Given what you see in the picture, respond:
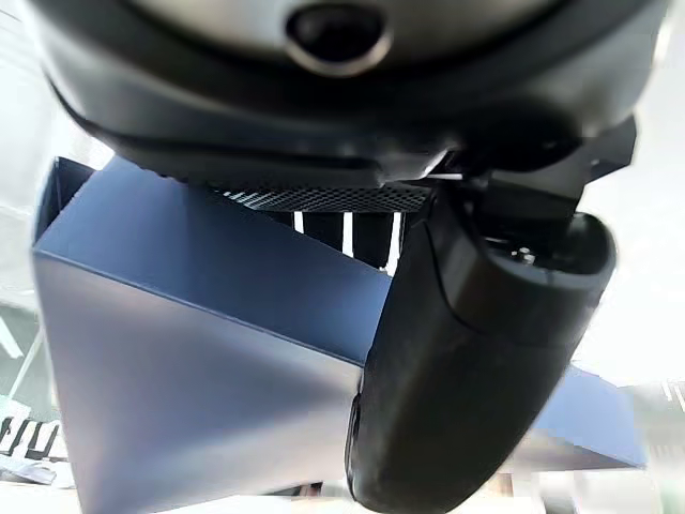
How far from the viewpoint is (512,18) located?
0.134ft

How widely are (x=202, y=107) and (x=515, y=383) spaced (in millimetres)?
73

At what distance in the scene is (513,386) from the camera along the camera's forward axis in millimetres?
63

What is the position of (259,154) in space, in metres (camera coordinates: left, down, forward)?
(0.018, -0.021, 0.059)

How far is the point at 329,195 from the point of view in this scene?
92 millimetres

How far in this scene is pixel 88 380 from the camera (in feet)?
0.346

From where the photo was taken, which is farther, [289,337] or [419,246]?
[289,337]

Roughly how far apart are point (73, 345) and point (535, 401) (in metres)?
0.124

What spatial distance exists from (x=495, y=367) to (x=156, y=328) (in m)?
0.090

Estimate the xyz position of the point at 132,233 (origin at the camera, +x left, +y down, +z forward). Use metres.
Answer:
(0.061, -0.009, 0.087)

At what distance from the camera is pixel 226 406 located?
12.0 centimetres

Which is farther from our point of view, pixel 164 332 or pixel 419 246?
pixel 164 332

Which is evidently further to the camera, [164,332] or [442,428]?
[164,332]

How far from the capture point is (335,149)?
56mm

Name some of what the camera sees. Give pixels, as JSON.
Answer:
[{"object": "blue cover", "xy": [194, 354]}]

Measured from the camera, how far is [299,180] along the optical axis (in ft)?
0.215

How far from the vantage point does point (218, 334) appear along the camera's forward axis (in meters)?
0.096

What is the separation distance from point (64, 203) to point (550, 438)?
0.641 ft
